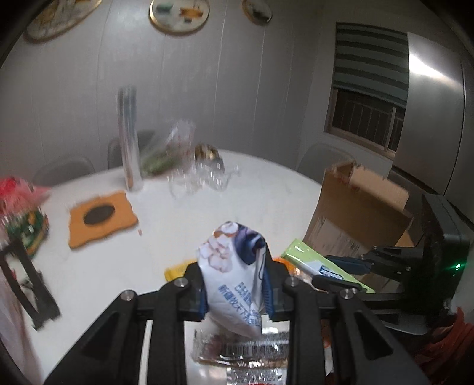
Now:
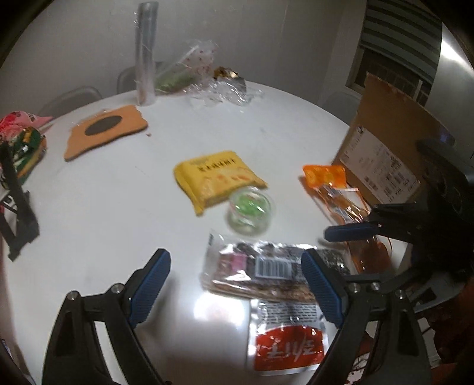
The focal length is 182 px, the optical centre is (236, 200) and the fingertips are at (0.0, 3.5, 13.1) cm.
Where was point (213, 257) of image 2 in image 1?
[198, 343]
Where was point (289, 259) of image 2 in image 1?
[252, 344]
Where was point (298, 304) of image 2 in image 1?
[260, 370]
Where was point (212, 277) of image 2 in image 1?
[199, 355]
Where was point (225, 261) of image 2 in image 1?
[206, 346]
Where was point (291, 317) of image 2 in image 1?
[255, 378]
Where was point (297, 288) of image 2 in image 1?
[258, 361]
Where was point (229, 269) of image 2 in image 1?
[209, 351]
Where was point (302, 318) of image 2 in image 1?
[263, 379]
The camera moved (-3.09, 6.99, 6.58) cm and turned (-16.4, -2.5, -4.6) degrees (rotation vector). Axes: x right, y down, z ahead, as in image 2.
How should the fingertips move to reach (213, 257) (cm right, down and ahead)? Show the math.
Match in image 1: (198, 343)
Lens distortion: too large to triangulate
Estimated depth: about 15.5 cm
Right of the camera: about -2.0 cm
Down from the camera: about 5.0 cm
Offset = (right, down, depth) - fingertips = (-2.0, 5.0, 15.5) - (0.0, 3.5, 13.1) = (-2.0, 1.5, 2.4) cm
Is that point where the fingertips would close? no
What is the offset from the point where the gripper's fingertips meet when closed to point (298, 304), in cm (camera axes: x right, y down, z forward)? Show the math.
Match in image 1: (260, 370)
Lens distortion: too large to triangulate
Estimated depth: about 13.0 cm
Right of the camera: about 5.3 cm
Down from the camera: about 8.8 cm
Offset = (right, down, depth) - fingertips = (5.3, 8.8, 13.0) - (0.0, 3.5, 13.1) = (5.3, 5.3, -0.1) cm
Is that point where the fingertips would close? no
